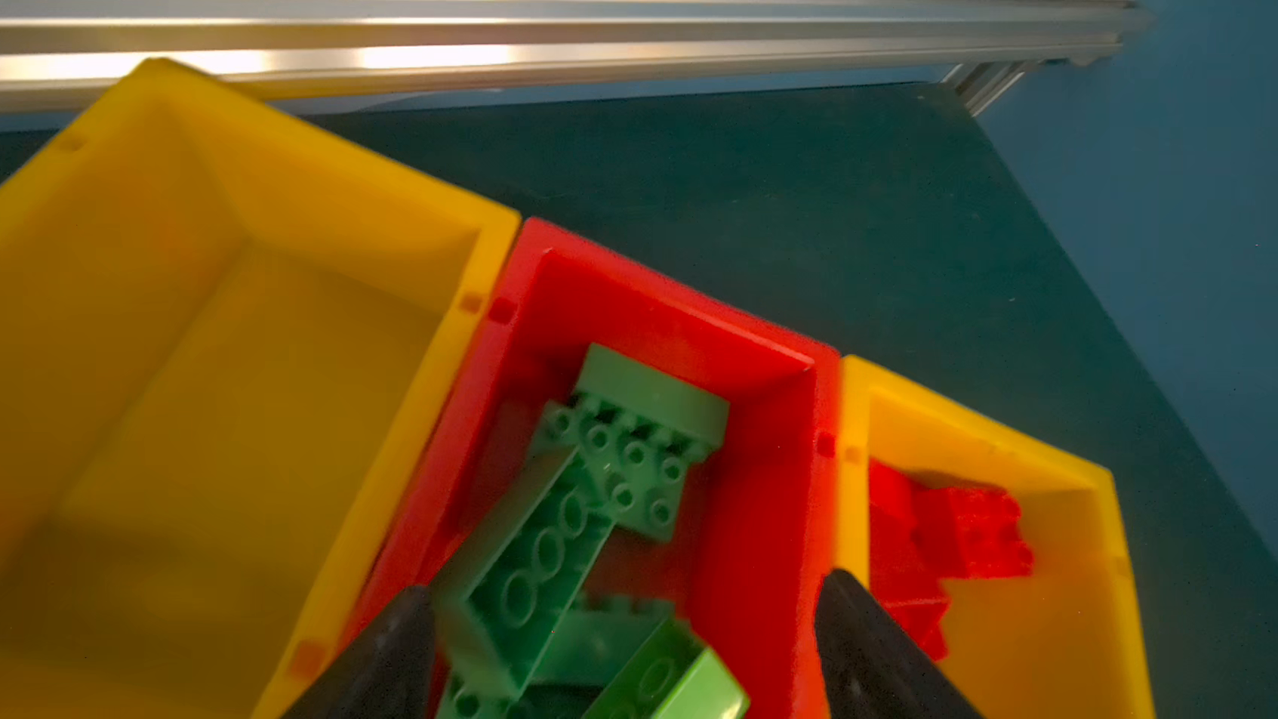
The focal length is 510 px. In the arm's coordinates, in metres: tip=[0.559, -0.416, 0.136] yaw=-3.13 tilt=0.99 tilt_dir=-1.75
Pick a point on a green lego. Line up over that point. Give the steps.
Green lego: at (503, 591)
Where the gripper would land: (551, 608)
Error right in the image ≈ -0.015 m
Error up in the image ≈ 0.004 m
Image right, in the arm's axes = (cos(yaw), sin(yaw)) = (cos(-3.13), sin(-3.13)) = (-1.000, -0.012)
Image up, in the arm's axes = (-sin(yaw), cos(yaw)) = (0.012, -1.000)
Move = error right × image right + error up × image up = -0.015 × (-1.000, -0.012) + 0.004 × (0.012, -1.000) = (0.015, -0.004) m
Target = tip + move = (0.559, -0.416) + (0.015, -0.004) = (0.574, -0.420) m
Distance to move = √(0.015² + (-0.004)²) = 0.016 m
Lined up to begin with (within 0.02 m)? 0.016 < 0.02, so yes
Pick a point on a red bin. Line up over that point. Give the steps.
Red bin: at (740, 569)
Where the gripper would land: (551, 608)
Error right in the image ≈ 0.067 m
Error up in the image ≈ 0.010 m
Image right, in the arm's axes = (cos(yaw), sin(yaw)) = (cos(-3.13), sin(-3.13)) = (-1.000, -0.012)
Image up, in the arm's axes = (-sin(yaw), cos(yaw)) = (0.012, -1.000)
Move = error right × image right + error up × image up = 0.067 × (-1.000, -0.012) + 0.010 × (0.012, -1.000) = (-0.067, -0.011) m
Target = tip + move = (0.559, -0.416) + (-0.067, -0.011) = (0.492, -0.427) m
Distance to move = √((-0.067)² + (-0.011)²) = 0.068 m
Lined up to begin with (within 0.02 m)? 0.068 ≥ 0.02, so no
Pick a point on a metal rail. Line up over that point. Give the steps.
Metal rail: at (31, 25)
Where the gripper would land: (551, 608)
Error right in the image ≈ -0.168 m
Error up in the image ≈ 0.145 m
Image right, in the arm's axes = (cos(yaw), sin(yaw)) = (cos(-3.13), sin(-3.13)) = (-1.000, -0.012)
Image up, in the arm's axes = (-sin(yaw), cos(yaw)) = (0.012, -1.000)
Move = error right × image right + error up × image up = -0.168 × (-1.000, -0.012) + 0.145 × (0.012, -1.000) = (0.170, -0.143) m
Target = tip + move = (0.559, -0.416) + (0.170, -0.143) = (0.729, -0.559) m
Distance to move = √(0.170² + (-0.143)²) = 0.222 m
Lined up to begin with (within 0.02 m)? 0.222 ≥ 0.02, so no
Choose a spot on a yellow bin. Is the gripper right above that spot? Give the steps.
Yellow bin: at (192, 320)
Where the gripper would land: (551, 608)
Error right in the image ≈ -0.132 m
Error up in the image ≈ 0.089 m
Image right, in the arm's axes = (cos(yaw), sin(yaw)) = (cos(-3.13), sin(-3.13)) = (-1.000, -0.012)
Image up, in the arm's axes = (-sin(yaw), cos(yaw)) = (0.012, -1.000)
Move = error right × image right + error up × image up = -0.132 × (-1.000, -0.012) + 0.089 × (0.012, -1.000) = (0.133, -0.087) m
Target = tip + move = (0.559, -0.416) + (0.133, -0.087) = (0.692, -0.503) m
Distance to move = √(0.133² + (-0.087)²) = 0.159 m
Lined up (within 0.02 m)? 0.159 ≥ 0.02, so no
